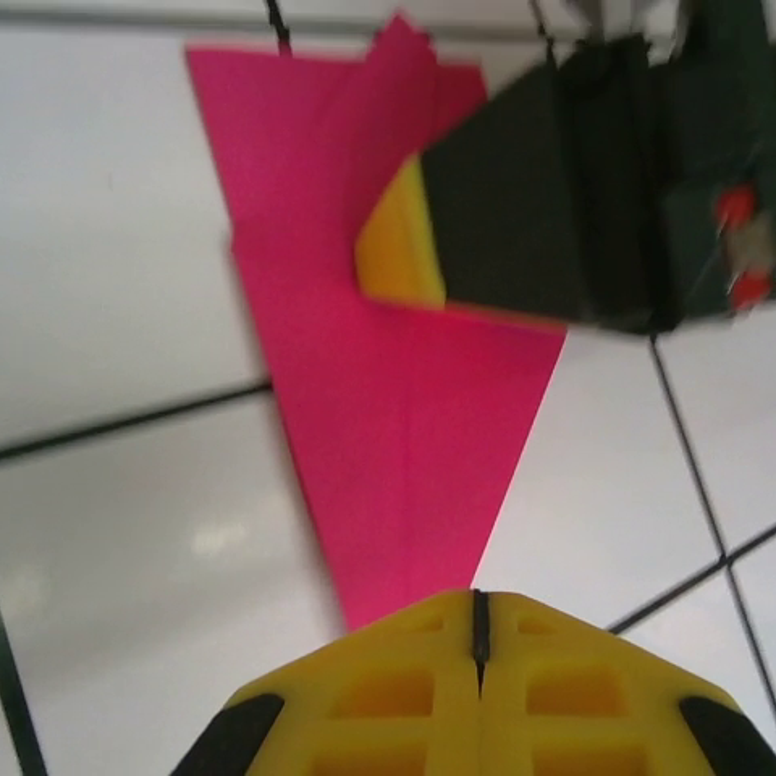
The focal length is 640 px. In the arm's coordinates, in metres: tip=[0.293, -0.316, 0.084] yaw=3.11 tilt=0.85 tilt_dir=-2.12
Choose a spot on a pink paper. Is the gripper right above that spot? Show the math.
Pink paper: pixel (408, 408)
Where the gripper would land: (327, 595)
Gap right in the picture ≈ 0.018 m
Gap up in the picture ≈ 0.050 m
Picture right, in the arm's axes = (cos(yaw), sin(yaw)) = (cos(3.11), sin(3.11)) = (-1.000, 0.032)
Picture up, in the arm's axes = (-sin(yaw), cos(yaw)) = (-0.032, -1.000)
Move = gap right × picture right + gap up × picture up = 0.018 × (-1.000, 0.032) + 0.050 × (-0.032, -1.000) = (-0.020, -0.049) m
Goal = tip + move = (0.293, -0.316) + (-0.020, -0.049) = (0.273, -0.365) m
Distance to move = √((-0.020)² + (-0.049)²) = 0.053 m
Lined up (within 0.02 m)? 0.053 ≥ 0.02, so no
